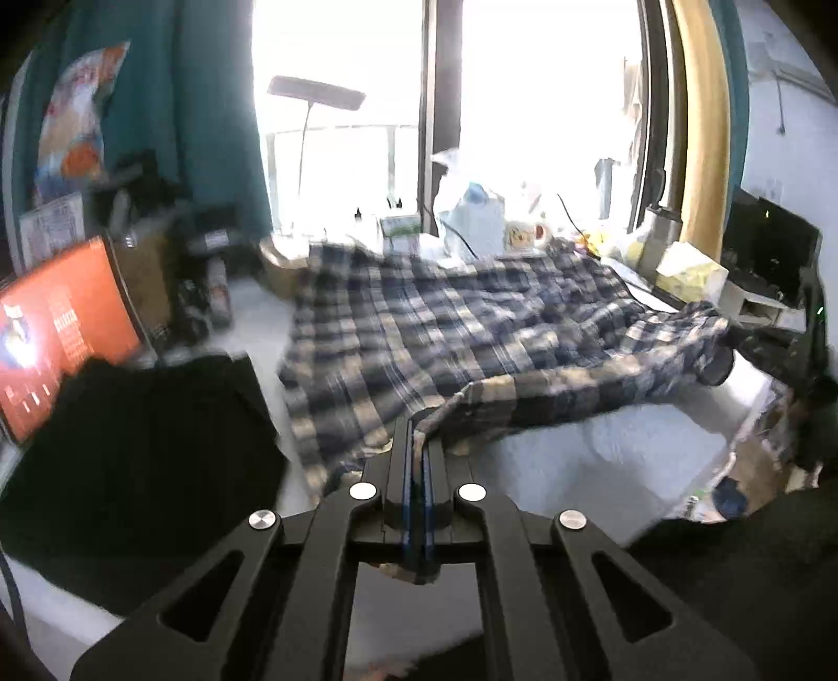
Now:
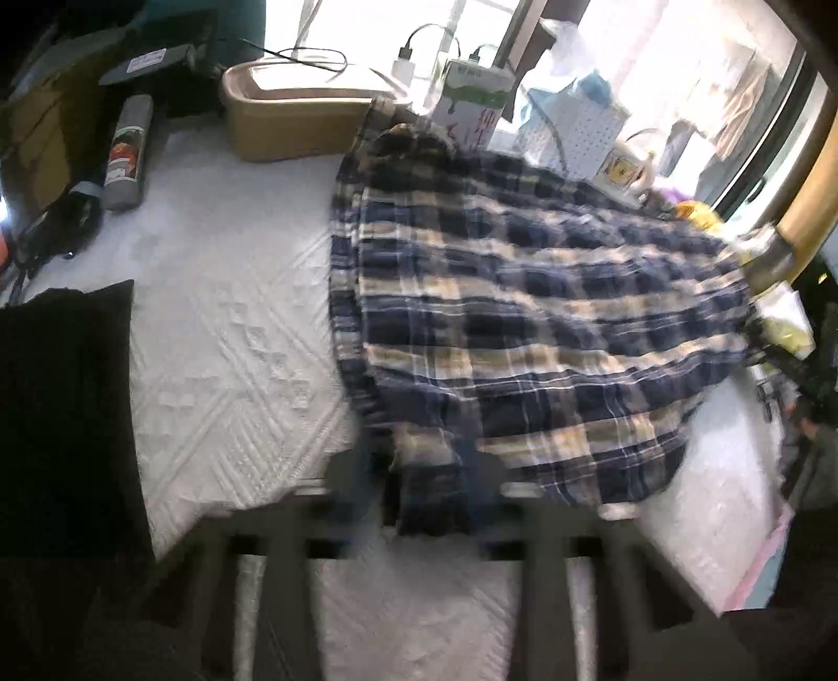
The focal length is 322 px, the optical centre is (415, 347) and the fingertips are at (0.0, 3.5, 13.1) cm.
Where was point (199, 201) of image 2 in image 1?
[264, 321]
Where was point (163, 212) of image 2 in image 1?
[246, 327]
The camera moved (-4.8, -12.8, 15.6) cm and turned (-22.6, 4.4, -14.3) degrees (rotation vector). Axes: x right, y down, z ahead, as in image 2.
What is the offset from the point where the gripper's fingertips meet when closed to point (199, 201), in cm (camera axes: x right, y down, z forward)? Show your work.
In image 1: (264, 321)
Lens distortion: too large to triangulate
Depth ≈ 16.5 cm
Right of the camera ≈ -14.6 cm
Down from the camera ≈ -9.9 cm
Offset = (right, down, depth) − fingertips = (-14.6, -9.9, 16.5) − (0.0, 3.5, 13.1) = (-14.6, -13.4, 3.4) cm
Would closing now pinch that exact spot? no
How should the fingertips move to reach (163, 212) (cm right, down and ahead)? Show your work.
In image 1: (246, 327)
Lens distortion: too large to triangulate
Depth ≈ 15.3 cm
Right of the camera ≈ -17.0 cm
Down from the camera ≈ -9.1 cm
Offset = (right, down, depth) − fingertips = (-17.0, -9.1, 15.3) − (0.0, 3.5, 13.1) = (-17.0, -12.6, 2.2) cm
Would closing now pinch that exact spot? no
